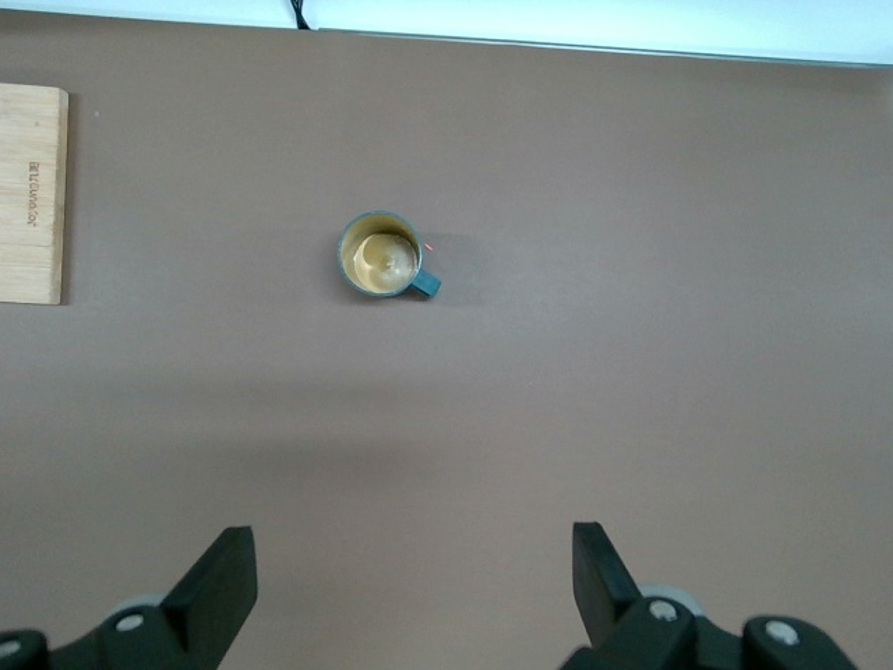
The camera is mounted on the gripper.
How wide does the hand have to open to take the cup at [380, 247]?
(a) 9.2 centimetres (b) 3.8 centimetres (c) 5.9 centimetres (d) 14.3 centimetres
(a) 9.2 centimetres
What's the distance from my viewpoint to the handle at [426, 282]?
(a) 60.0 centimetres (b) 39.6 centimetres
(a) 60.0 centimetres
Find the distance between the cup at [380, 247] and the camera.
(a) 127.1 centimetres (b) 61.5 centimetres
(b) 61.5 centimetres
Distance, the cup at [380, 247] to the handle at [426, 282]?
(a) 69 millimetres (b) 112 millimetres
(a) 69 millimetres
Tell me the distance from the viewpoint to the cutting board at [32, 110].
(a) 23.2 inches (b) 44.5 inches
(a) 23.2 inches
